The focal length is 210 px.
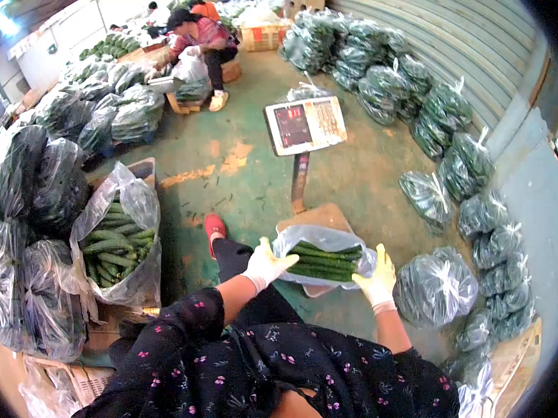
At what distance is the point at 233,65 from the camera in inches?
60.63

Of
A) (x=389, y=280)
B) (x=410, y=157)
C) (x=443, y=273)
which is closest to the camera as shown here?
(x=389, y=280)

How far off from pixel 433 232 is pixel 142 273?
1385 millimetres

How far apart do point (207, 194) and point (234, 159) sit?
26.6 cm

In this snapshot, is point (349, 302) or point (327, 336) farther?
point (349, 302)

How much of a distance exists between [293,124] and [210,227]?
58.8 centimetres

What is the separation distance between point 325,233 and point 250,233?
1.214 ft

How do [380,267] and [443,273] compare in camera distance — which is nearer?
[380,267]

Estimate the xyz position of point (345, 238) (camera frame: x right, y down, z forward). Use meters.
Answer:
(0.217, 0.097, 0.673)

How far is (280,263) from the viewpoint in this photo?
485 mm

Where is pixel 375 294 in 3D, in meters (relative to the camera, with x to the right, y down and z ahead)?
(0.237, 0.207, 0.452)

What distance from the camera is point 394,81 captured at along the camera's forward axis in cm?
109.2

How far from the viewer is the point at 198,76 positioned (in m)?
1.258

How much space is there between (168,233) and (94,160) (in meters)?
0.859

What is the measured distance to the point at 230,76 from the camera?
59.56 inches

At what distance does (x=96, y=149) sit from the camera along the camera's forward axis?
1.014m

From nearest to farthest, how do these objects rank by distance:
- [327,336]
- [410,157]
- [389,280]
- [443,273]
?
[327,336]
[389,280]
[443,273]
[410,157]

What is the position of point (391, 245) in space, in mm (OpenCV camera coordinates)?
(556, 182, 942)

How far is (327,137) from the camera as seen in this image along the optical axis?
612 mm

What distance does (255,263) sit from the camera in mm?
463

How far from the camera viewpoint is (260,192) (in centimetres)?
107.1

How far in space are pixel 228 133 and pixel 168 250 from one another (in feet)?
2.694
